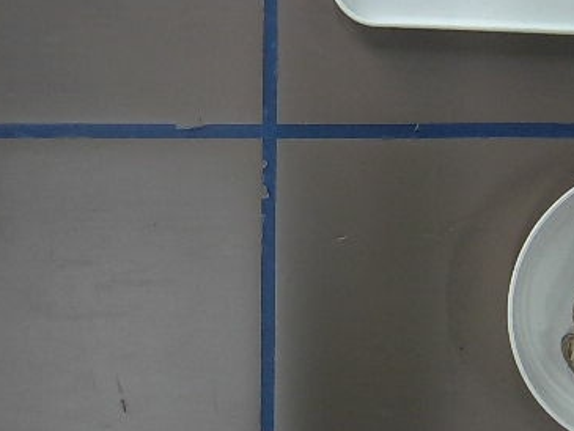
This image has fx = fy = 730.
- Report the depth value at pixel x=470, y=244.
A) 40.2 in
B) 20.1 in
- B) 20.1 in
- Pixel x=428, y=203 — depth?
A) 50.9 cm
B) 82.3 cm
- A) 50.9 cm
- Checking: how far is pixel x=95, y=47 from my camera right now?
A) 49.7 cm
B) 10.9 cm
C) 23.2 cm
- A) 49.7 cm
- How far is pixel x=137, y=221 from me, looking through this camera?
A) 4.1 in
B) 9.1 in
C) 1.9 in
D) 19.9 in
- D) 19.9 in
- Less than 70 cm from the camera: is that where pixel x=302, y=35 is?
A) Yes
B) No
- A) Yes
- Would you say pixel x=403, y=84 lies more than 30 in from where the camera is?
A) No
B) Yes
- A) No
